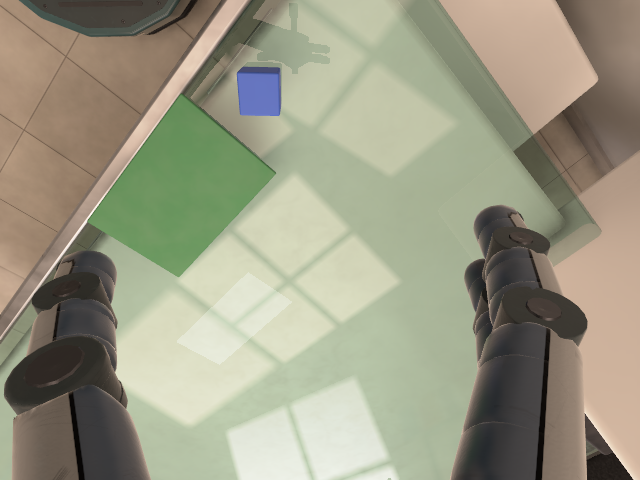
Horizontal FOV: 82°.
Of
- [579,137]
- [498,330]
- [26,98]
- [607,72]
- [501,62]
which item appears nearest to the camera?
[498,330]

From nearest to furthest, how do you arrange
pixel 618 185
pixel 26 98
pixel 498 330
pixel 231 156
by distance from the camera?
pixel 498 330, pixel 231 156, pixel 618 185, pixel 26 98

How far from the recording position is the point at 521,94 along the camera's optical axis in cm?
78.3

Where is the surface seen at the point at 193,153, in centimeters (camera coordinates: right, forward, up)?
(-15.3, 44.5, 10.5)

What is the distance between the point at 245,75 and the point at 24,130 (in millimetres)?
1244

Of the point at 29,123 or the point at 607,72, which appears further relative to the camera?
the point at 29,123

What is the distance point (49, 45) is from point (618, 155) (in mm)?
1807

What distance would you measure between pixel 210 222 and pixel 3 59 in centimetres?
112.5

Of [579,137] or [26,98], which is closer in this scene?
[26,98]

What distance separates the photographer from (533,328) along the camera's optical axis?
0.066 m

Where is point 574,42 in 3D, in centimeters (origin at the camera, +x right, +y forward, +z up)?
(51.1, 73.7, 39.6)

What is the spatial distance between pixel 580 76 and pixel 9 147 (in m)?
1.653

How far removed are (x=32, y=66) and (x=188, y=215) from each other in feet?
3.465

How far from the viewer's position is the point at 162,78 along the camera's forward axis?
3.772ft

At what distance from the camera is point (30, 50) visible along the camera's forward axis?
1.089 metres

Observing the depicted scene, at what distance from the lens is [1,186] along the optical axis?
1.297 m

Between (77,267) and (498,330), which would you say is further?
(77,267)

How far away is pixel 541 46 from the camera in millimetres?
737

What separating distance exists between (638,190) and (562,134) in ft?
3.032

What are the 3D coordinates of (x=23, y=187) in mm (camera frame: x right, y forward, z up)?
(-1053, 1304, 186)

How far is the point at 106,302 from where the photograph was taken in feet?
0.324

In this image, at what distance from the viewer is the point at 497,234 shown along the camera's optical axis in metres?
0.097

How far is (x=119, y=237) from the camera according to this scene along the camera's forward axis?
1.633 ft
